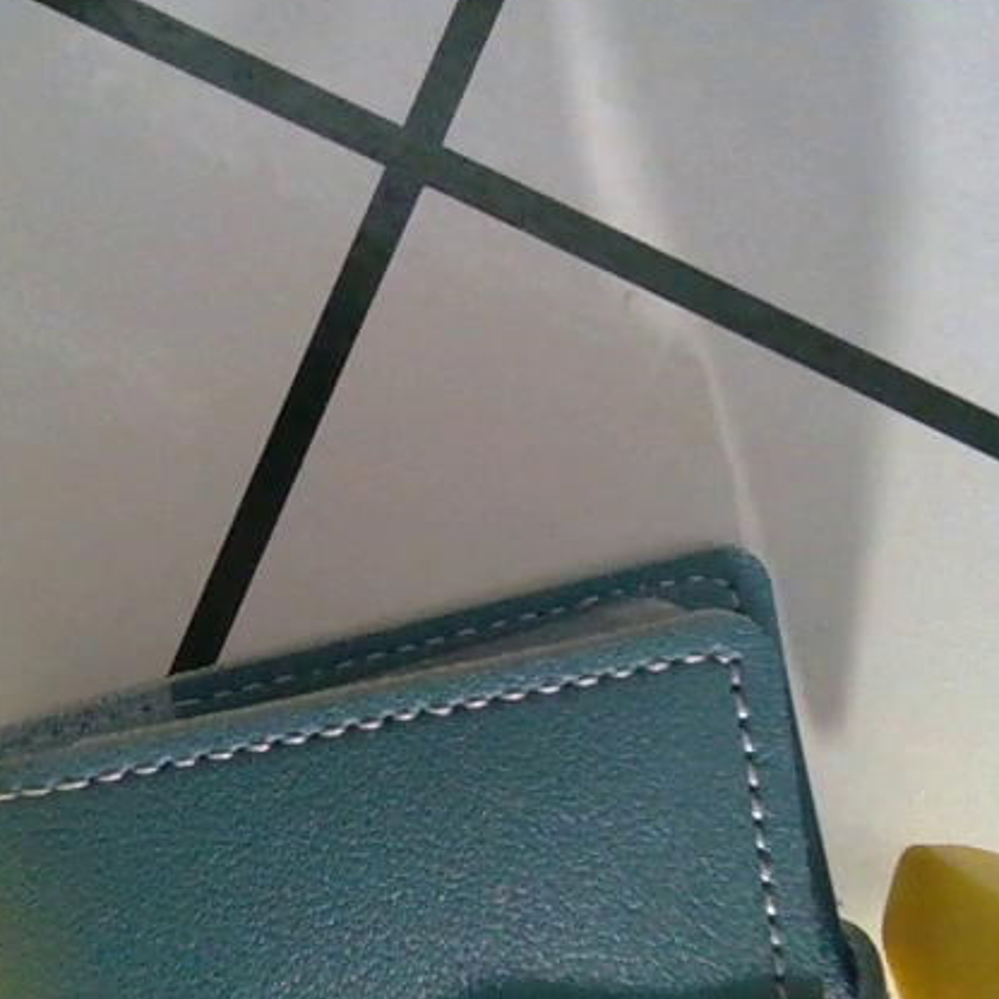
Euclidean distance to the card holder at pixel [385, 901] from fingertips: 0.016 meters.
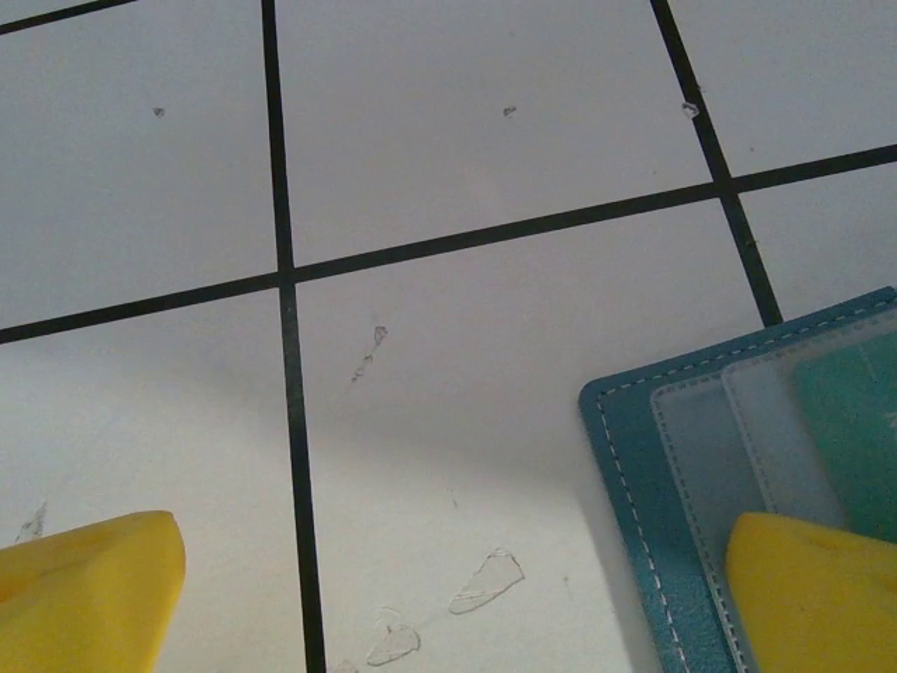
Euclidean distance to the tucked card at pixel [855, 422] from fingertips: 0.077 meters.
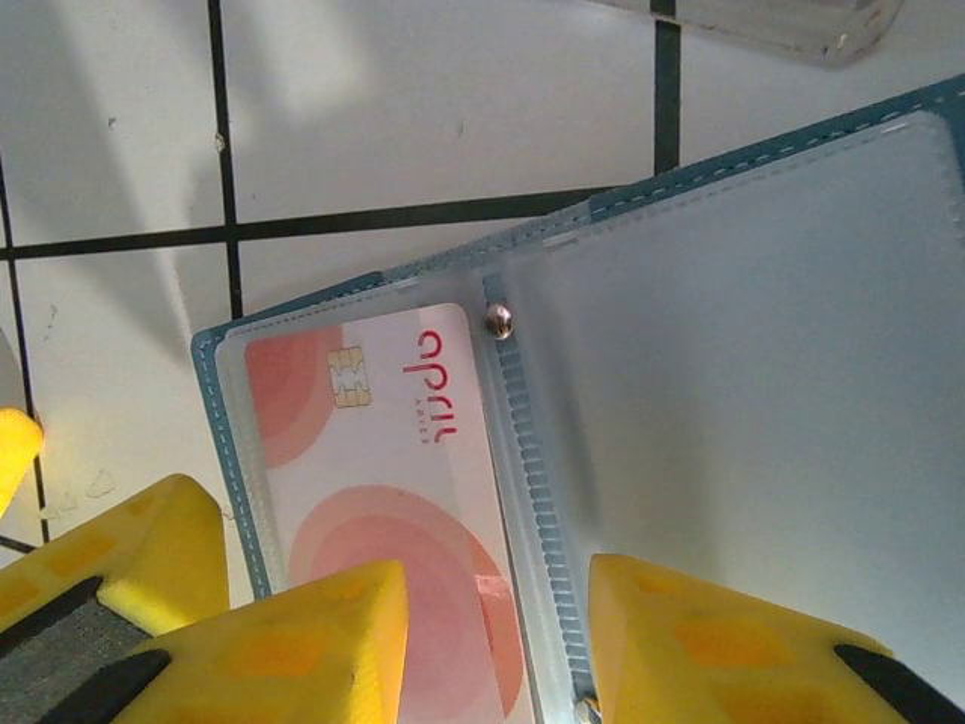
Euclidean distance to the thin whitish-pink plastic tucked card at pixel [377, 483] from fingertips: 0.033 meters.
